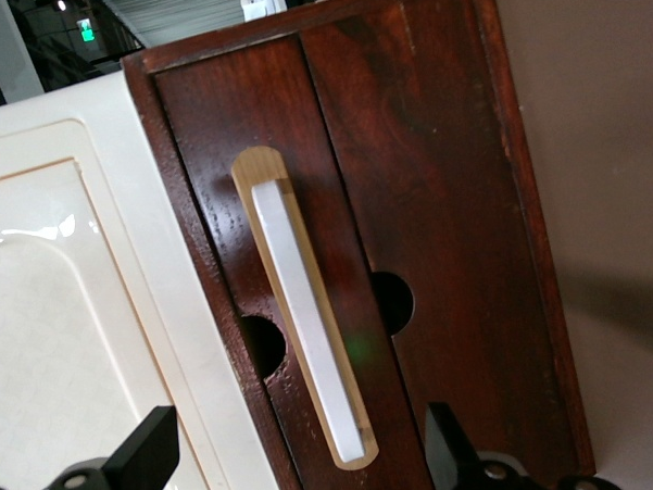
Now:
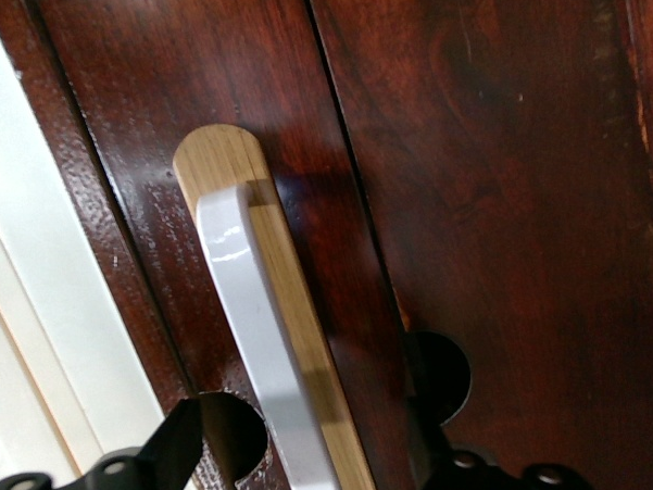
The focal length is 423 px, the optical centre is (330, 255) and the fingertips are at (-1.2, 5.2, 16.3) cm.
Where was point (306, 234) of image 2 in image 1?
[310, 212]
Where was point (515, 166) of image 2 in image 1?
[433, 170]
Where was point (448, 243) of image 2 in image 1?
[396, 217]
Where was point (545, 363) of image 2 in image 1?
[459, 292]
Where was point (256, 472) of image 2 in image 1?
[278, 371]
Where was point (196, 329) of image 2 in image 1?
[240, 273]
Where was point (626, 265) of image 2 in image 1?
[503, 230]
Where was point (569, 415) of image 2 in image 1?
[476, 326]
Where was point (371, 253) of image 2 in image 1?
[349, 223]
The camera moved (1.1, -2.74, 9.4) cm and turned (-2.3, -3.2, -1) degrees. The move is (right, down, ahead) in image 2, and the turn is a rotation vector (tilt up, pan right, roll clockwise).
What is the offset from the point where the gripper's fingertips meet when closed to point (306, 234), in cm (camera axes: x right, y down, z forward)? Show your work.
Same point in image 1: (310, 212)
Lens distortion: small
Corrected for the turn = (310, 212) rotated by (2.3, 3.2, 1) degrees = (335, 195)
Shift in y = 195 − 234 = -39 px
Pixels from centre = 195 − 255 = -60 px
Depth = (focal length × move down − pixels from centre × move ahead) ÷ shift = (423 × (-2.74) − (-60) × 9.4) ÷ (-39) = (-1159.02 − (-564)) ÷ (-39) = -595.02 ÷ (-39) = 15.3 cm
Right of the camera = (x − centre x) × depth ÷ focal length = (306 − 330) × 15.3 ÷ 423 = -0.9 cm
Down from the camera = (y − centre y) × depth ÷ focal length = (234 − 255) × 15.3 ÷ 423 = -0.8 cm
Offset = (right, down, depth) − fingertips = (-0.9, -0.8, 15.3) − (-1.2, 5.2, 16.3) = (0.3, -6.0, -1.0) cm
Between the fingers? no
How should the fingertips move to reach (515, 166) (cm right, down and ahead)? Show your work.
Same point in image 1: (433, 170)
Lens distortion: small
Corrected for the turn = (433, 170) rotated by (2.3, 3.2, 1) degrees = (461, 153)
Shift in x = 461 − 515 = -54 px
Pixels from centre = 461 − 330 = 131 px
Depth = (focal length × move right − pixels from centre × move ahead) ÷ shift = (423 × 1.1 − 131 × 9.4) ÷ (-54) = (465.3 − 1231.4) ÷ (-54) = -766.1 ÷ (-54) = 14.2 cm
Right of the camera = (x − centre x) × depth ÷ focal length = (515 − 330) × 14.2 ÷ 423 = 6.2 cm
Down from the camera = (y − centre y) × depth ÷ focal length = (166 − 255) × 14.2 ÷ 423 = -3.0 cm
Offset = (right, down, depth) − fingertips = (6.2, -3.0, 14.2) − (-1.2, 5.2, 16.3) = (7.4, -8.2, -2.1) cm
Between the fingers? no
